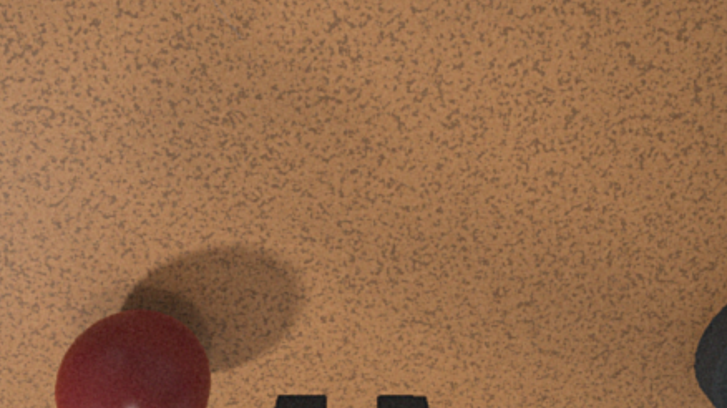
Relative to the camera, the spot at x=425, y=34 sits at a depth of 26 cm.
Relative to the camera, the ball at pixel x=133, y=387 sits at a depth of 26 cm.
Relative to the camera, the spot at x=77, y=259 sits at a depth of 30 cm.
Relative to the camera, the spot at x=440, y=70 sits at a depth of 27 cm.
Relative to the camera, the spot at x=581, y=10 sits at a depth of 26 cm.
Relative to the camera, the spot at x=455, y=398 sits at a depth of 34 cm.
Between the spot at x=455, y=398 and the ball at pixel x=133, y=387, the distance is 17 cm.
distance from the spot at x=440, y=70 to the spot at x=581, y=10 is roughly 6 cm
